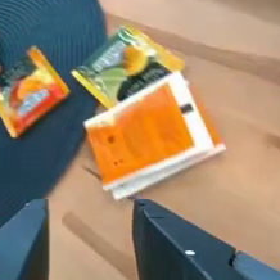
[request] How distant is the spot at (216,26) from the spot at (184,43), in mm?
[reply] 27 mm
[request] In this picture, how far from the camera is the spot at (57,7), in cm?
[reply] The depth is 41.8 cm.
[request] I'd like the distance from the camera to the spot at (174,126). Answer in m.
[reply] Its depth is about 0.298 m.
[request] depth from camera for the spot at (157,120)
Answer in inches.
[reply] I'd estimate 12.0 in.
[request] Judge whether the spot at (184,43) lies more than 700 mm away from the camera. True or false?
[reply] false
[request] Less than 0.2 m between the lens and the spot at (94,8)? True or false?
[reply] false
